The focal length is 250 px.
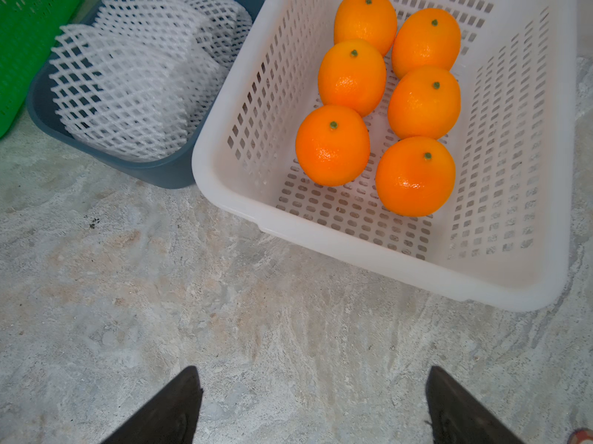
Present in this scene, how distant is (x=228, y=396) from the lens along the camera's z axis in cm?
22.8

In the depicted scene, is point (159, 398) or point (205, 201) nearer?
point (159, 398)

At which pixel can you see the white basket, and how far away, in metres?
(388, 261), 0.161 metres

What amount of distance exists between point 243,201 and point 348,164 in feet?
0.380

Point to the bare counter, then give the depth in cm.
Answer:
[157,289], 25.9 cm

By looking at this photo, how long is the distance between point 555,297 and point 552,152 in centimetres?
10.7

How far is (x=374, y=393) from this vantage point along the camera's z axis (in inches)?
8.96

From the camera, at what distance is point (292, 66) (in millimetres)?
272

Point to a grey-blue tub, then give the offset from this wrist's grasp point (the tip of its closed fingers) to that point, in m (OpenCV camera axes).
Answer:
(165, 173), offset (-0.129, -0.097, 0.153)

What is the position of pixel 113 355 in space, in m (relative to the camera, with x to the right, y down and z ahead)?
(-0.173, 0.118, 0.240)

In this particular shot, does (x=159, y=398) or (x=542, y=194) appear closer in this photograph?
(x=159, y=398)

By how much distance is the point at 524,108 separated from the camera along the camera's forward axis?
0.230 m

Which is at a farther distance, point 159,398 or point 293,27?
point 293,27

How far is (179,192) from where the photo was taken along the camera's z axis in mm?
290

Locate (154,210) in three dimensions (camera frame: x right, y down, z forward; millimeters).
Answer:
(-155, -11, 284)

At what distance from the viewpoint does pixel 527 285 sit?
6.23 inches

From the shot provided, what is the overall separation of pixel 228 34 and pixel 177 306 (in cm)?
28.0

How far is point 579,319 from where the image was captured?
0.248 m

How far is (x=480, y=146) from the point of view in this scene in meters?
0.265

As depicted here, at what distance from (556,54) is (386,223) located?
200 mm
